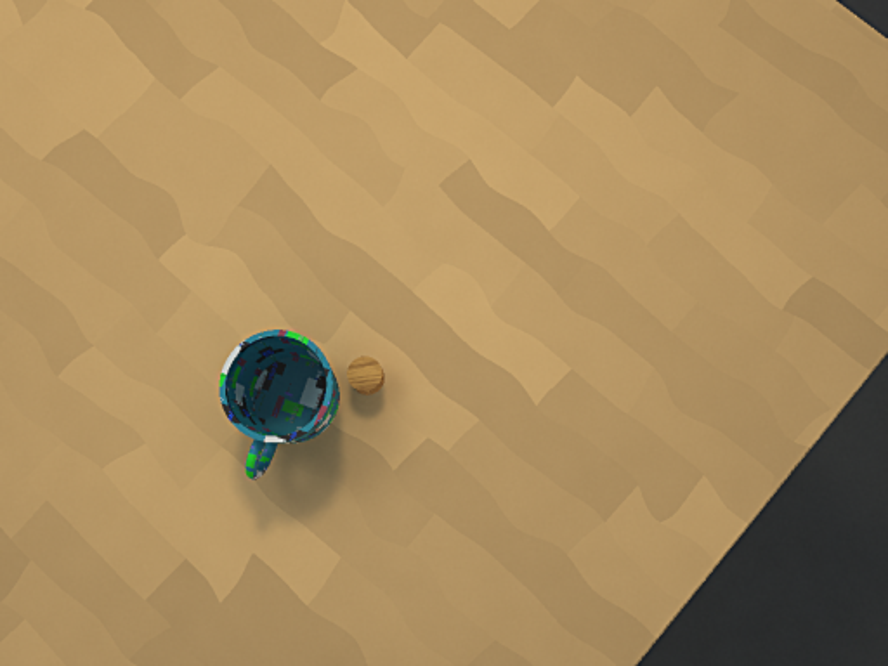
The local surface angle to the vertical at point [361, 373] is 90°.
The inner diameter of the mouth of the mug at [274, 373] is 81 mm.
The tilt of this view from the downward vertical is 10°.
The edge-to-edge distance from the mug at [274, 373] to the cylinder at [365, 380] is 10 mm.
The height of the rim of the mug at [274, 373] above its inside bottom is 82 mm.
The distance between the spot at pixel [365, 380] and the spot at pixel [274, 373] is 88 mm.
